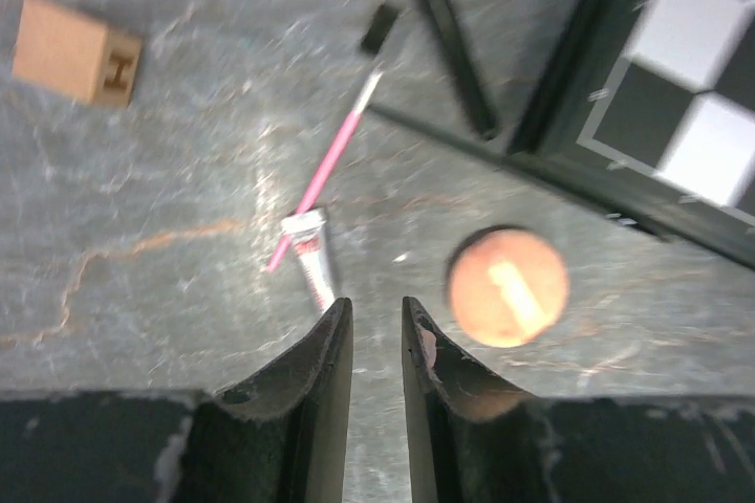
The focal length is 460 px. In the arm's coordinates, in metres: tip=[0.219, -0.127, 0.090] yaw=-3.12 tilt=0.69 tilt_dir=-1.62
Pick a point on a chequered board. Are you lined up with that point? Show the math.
Chequered board: pixel (703, 119)
Spot straight below the gripper: (367, 260)
Gap right in the image ≈ 0.133 m
Gap up in the image ≈ 0.064 m
Image right, in the arm's axes = (cos(yaw), sin(yaw)) = (cos(-3.12), sin(-3.12)) = (-1.000, -0.022)
Image up, in the arm's axes = (-sin(yaw), cos(yaw)) = (0.022, -1.000)
Move = gap right × image right + gap up × image up = 0.133 × (-1.000, -0.022) + 0.064 × (0.022, -1.000) = (-0.132, -0.067) m
Target = tip + move = (0.219, -0.127) + (-0.132, -0.067) = (0.087, -0.194) m
Distance to move = √((-0.132)² + (-0.067)²) = 0.148 m
Lined up (within 0.02 m)? 0.148 ≥ 0.02, so no
